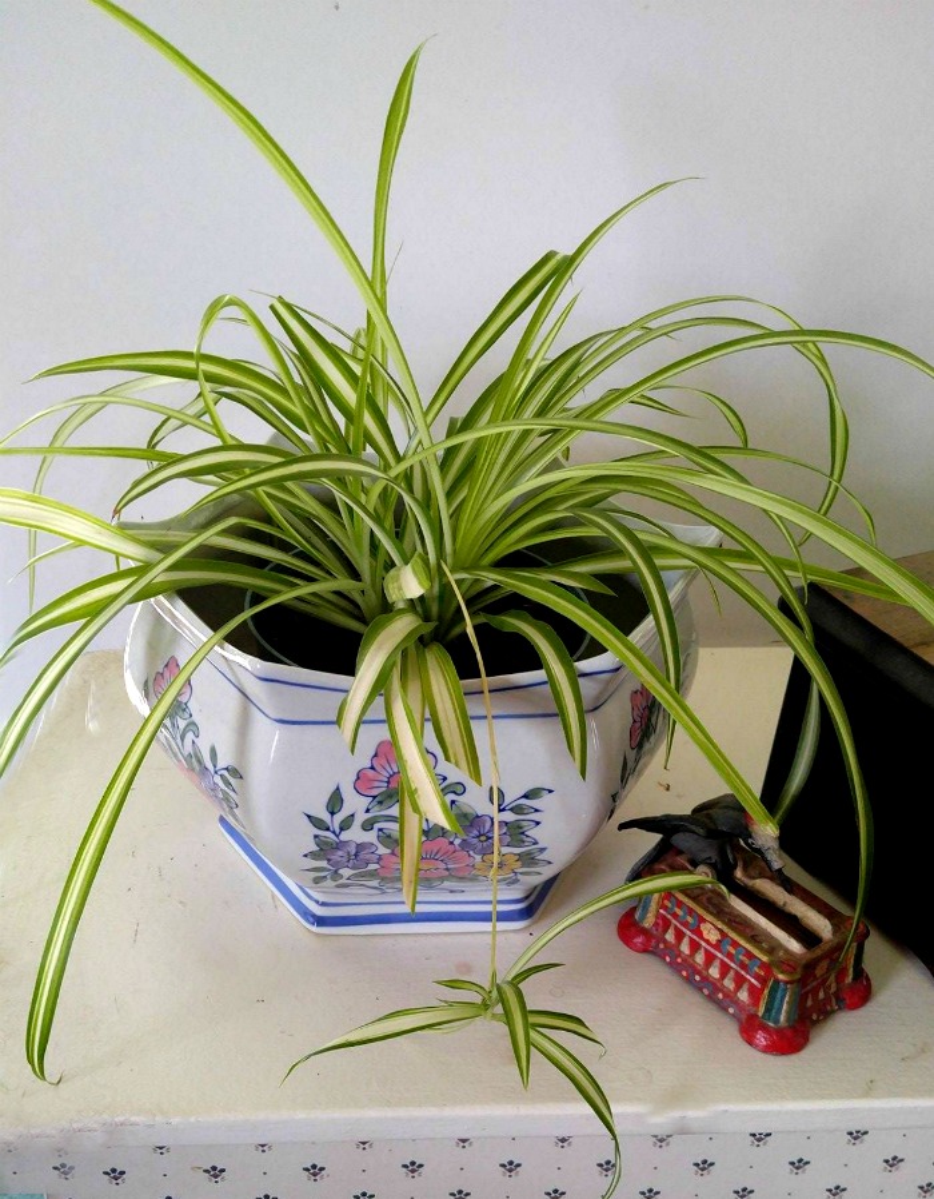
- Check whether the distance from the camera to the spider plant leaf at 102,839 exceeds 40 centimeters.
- yes
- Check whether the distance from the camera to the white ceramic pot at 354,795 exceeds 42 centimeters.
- yes
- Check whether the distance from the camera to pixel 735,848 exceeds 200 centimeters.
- no
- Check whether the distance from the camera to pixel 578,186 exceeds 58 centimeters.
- yes
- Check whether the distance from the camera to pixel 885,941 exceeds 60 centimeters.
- yes
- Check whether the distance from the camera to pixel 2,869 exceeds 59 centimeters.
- yes
